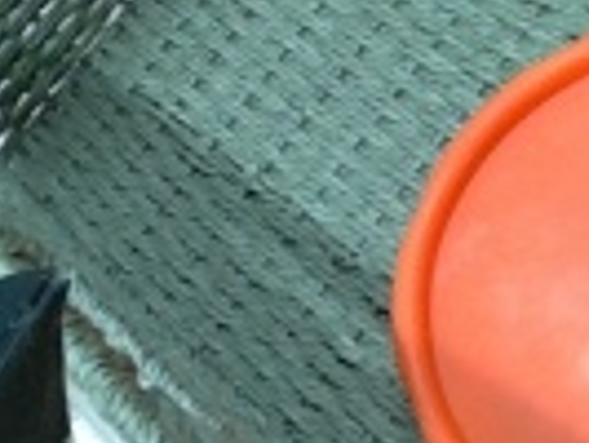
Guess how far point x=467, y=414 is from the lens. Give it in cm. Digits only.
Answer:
24
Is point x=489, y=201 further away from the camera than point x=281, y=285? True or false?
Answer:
False.
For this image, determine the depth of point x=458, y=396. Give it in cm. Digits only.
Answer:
24
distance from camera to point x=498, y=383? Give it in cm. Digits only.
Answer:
24
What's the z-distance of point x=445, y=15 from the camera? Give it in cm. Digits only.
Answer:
32
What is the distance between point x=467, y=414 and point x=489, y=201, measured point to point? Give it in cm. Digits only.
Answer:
6
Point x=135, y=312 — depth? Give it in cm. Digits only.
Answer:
33
